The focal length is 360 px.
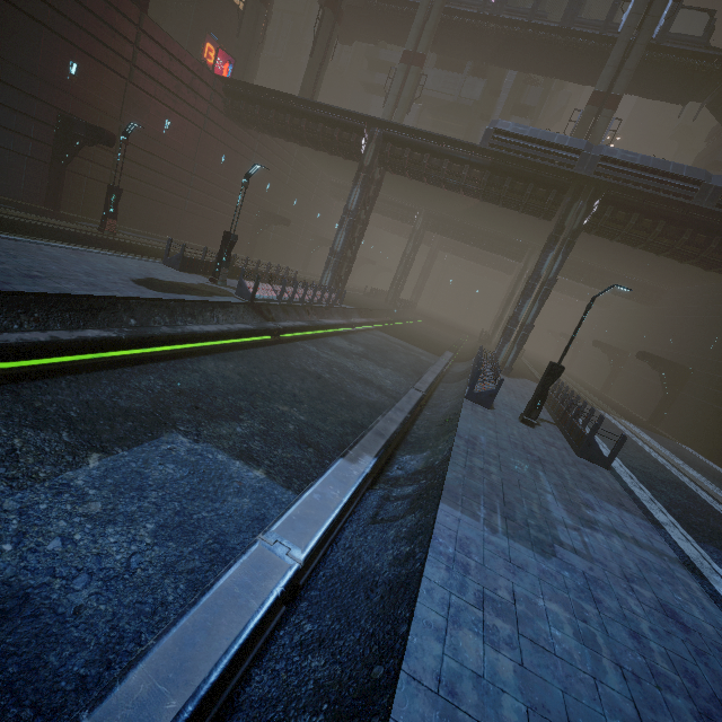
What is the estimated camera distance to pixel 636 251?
28719 mm

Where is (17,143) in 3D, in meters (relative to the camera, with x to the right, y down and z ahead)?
(-17.16, -10.85, 18.03)

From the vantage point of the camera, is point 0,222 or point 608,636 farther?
point 0,222

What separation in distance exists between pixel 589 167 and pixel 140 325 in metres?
23.4

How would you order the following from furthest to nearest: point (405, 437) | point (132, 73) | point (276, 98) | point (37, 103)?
point (276, 98), point (132, 73), point (37, 103), point (405, 437)

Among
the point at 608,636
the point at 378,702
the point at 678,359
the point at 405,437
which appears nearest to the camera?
the point at 378,702

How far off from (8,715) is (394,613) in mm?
3480

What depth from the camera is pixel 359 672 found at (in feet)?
11.9

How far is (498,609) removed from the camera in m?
4.38

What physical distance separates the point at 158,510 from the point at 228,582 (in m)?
2.13

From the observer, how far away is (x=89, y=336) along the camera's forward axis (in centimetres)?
807

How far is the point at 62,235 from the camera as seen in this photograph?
15.1m

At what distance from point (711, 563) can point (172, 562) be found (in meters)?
10.8

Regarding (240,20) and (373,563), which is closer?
(373,563)

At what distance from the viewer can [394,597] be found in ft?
14.7

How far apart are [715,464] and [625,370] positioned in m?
18.2

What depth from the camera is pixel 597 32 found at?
2964cm

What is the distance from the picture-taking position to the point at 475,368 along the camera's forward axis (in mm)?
16969

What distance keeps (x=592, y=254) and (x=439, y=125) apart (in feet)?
82.5

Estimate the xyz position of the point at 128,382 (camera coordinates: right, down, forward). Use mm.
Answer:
(-5324, 503, 8250)

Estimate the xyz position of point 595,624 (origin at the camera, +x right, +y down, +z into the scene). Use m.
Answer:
(3.09, 3.47, 4.76)

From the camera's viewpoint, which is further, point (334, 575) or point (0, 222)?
point (0, 222)

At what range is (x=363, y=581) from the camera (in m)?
5.03
